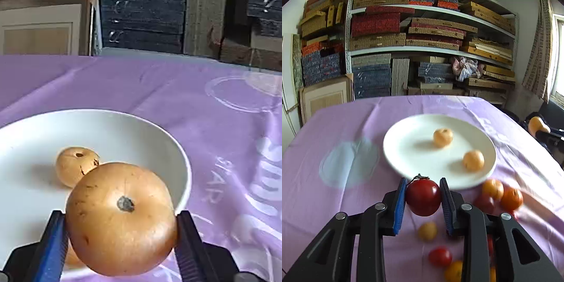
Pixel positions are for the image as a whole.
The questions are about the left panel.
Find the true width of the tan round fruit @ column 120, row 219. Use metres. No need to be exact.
The tan round fruit @ column 120, row 219: about 0.04 metres.
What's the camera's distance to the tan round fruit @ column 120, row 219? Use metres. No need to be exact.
Looks like 0.11 metres.
